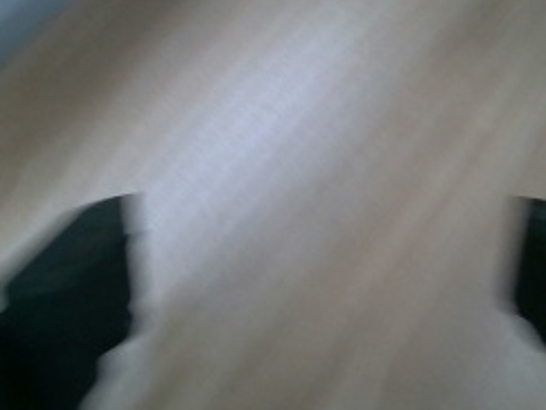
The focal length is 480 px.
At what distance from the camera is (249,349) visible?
0.136m

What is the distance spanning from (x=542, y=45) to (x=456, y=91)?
4.6 cm

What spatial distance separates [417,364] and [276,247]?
5.5 centimetres

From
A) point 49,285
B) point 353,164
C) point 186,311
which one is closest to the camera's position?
point 49,285

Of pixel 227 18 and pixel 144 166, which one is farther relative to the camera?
pixel 227 18

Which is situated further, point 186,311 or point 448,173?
point 448,173

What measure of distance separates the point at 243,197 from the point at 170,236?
0.025m

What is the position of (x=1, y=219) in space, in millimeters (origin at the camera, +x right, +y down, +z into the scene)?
(-77, 4, 136)

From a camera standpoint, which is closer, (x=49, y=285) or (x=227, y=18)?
(x=49, y=285)

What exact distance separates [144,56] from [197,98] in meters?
0.023

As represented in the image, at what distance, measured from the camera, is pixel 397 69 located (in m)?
0.172

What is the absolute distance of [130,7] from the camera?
0.163 m

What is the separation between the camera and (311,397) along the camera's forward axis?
134 mm

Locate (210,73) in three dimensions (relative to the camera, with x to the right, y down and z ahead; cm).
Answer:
(-2.1, -4.3, 16.0)

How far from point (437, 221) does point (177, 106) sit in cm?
9.2

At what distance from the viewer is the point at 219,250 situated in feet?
0.468

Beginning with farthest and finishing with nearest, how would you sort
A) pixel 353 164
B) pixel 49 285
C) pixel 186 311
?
pixel 353 164, pixel 186 311, pixel 49 285

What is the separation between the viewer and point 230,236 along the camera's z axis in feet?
0.473

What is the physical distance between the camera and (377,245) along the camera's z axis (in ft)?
0.494

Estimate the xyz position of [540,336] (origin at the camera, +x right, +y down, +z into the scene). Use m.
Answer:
(0.047, 0.023, 0.082)

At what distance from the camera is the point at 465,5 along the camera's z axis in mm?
186

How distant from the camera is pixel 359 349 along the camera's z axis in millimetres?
140

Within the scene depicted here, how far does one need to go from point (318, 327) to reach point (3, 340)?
3.72 inches
